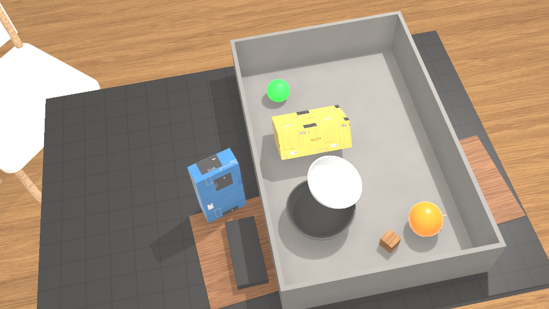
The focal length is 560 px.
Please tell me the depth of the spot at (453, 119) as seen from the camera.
127.0 centimetres

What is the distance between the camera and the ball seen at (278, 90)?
127.5 centimetres

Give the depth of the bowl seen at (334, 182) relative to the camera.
113.5 centimetres

